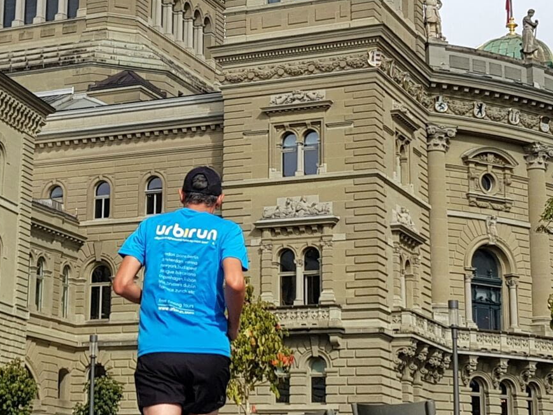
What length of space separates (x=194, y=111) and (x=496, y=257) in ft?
45.9

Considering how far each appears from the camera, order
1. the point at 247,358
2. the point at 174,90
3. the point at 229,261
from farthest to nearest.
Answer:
the point at 174,90, the point at 247,358, the point at 229,261

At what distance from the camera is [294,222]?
164ft

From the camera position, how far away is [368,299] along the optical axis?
48.7 meters

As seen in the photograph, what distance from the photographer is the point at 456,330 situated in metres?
43.4

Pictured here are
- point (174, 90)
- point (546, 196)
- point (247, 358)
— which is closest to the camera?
point (247, 358)

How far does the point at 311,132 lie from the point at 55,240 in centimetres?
1217

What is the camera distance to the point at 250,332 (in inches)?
1534

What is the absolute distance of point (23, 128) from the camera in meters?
52.0

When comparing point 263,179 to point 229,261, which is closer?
point 229,261

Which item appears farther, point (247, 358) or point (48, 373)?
point (48, 373)

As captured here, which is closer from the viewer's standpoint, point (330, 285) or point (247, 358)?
point (247, 358)

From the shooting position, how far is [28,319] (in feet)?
178

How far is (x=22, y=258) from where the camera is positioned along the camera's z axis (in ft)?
168

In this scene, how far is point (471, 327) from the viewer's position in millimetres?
54054

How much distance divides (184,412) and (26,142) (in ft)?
148

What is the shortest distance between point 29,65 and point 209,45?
491 inches

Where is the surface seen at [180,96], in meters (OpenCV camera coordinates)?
(-4.10, -4.75, 58.50)

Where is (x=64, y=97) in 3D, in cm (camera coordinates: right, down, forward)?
(-986, -512, 6412)

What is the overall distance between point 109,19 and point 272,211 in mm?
21856

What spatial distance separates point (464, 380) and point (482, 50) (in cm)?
1417

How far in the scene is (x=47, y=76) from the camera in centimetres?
6842

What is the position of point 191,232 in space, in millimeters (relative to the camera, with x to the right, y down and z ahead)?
(-513, 152, 8352)
